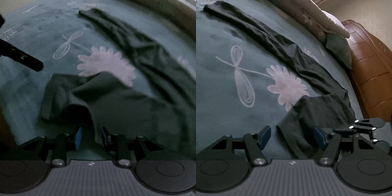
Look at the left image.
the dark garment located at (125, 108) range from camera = 209 mm.
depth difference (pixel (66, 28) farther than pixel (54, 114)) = 138 mm.
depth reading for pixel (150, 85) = 253 mm.
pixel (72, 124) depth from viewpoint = 197 mm.
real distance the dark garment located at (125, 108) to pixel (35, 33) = 406 mm.
